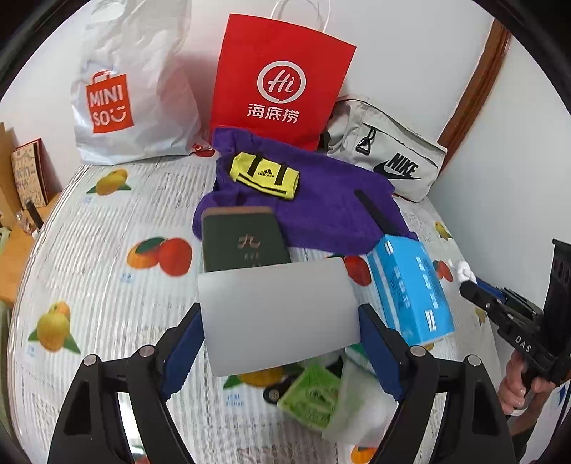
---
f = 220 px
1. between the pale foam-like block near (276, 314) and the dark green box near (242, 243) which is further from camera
the dark green box
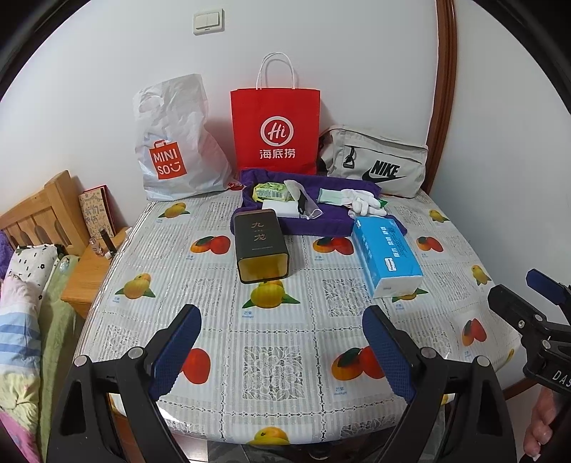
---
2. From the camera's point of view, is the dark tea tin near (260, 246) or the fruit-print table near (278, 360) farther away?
the dark tea tin
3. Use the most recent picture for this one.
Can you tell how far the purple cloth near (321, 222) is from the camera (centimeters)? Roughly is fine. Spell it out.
forty-three centimetres
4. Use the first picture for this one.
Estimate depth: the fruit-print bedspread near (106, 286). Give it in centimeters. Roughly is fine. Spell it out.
nineteen centimetres
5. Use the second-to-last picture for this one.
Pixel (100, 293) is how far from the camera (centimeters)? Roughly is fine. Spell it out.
eighteen centimetres
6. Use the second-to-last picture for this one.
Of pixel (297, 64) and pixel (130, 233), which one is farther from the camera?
pixel (297, 64)
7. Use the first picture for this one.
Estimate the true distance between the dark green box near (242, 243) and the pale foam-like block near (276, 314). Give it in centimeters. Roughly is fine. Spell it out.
eleven centimetres
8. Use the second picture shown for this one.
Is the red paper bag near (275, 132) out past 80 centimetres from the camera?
no
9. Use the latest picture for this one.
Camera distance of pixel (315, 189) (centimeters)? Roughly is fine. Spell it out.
fifty-eight centimetres
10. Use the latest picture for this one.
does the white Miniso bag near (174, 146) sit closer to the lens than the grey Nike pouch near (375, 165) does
yes
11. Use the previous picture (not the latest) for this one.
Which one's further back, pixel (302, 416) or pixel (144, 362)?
pixel (302, 416)
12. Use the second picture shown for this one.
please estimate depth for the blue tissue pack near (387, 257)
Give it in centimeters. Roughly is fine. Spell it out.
thirty-three centimetres
